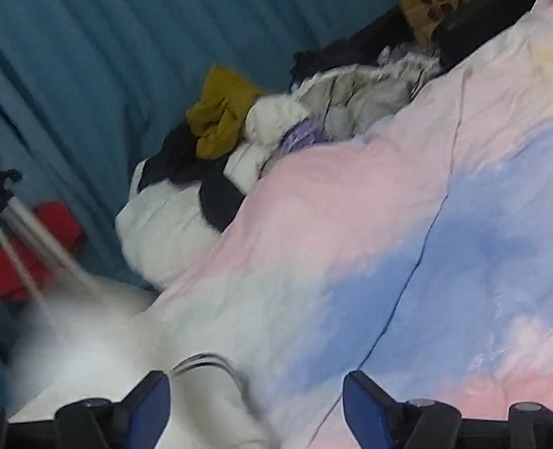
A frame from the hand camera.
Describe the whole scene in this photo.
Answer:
A tilted view shows a bed covered with a pink, blue and white fabric, with a thin dark cable running across it. Along the far edge is a pile of crumpled cloth in white, black, grey and mustard yellow, with a blue curtain behind it. Dark and blue-grey gripper parts show along the bottom edge.
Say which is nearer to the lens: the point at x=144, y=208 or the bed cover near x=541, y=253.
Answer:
That's the bed cover near x=541, y=253.
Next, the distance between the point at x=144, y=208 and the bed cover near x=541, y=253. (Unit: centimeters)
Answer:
About 108.8 centimeters, straight-line.
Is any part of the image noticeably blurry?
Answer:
Yes, the pale area at the lower left is very blurred, and the rest looks a little soft.
